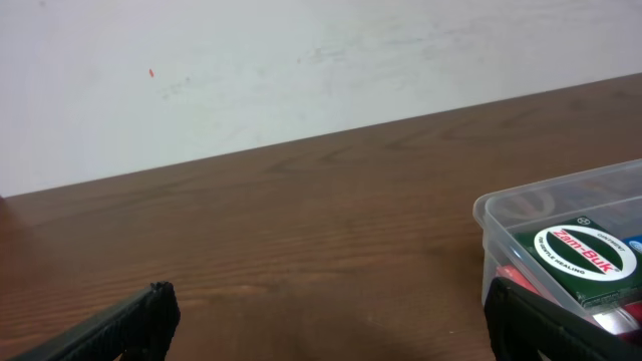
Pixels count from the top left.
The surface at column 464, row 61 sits 56.9 cm from the camera.
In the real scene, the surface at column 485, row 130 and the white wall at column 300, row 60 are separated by 32.6 cm, point to point.
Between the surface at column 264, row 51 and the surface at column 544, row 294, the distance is 49.4 cm.
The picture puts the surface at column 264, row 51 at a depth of 52.5 cm.
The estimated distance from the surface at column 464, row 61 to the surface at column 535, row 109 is 15.2 cm.
